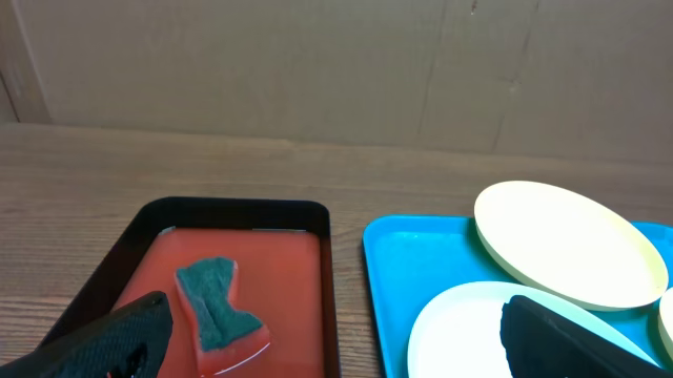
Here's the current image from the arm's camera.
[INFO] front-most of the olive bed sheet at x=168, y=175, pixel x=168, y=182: not in this picture
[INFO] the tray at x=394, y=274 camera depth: 0.33 m
